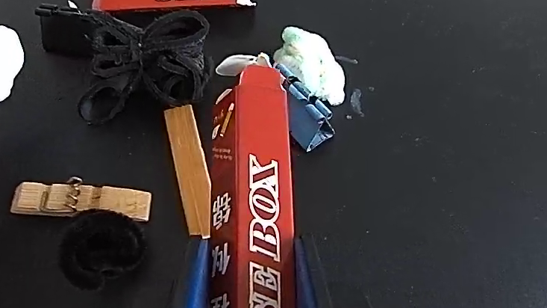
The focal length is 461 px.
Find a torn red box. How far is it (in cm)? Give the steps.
Location: (259, 206)
Endpoints: (212, 208), (294, 207)
Size in the image = √((294 - 212)² + (208 - 207)²) = 82 px
True size ≈ 2.2 cm
Depth = focal length × true size / size in the image = 461 × 2.2 / 82 = 12.4 cm
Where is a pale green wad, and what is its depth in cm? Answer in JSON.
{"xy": [311, 64], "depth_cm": 18.5}
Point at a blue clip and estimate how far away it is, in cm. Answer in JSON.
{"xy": [308, 117], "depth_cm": 17.4}
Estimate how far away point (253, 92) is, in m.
0.136
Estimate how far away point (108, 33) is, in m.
0.176
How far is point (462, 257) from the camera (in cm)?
15.2
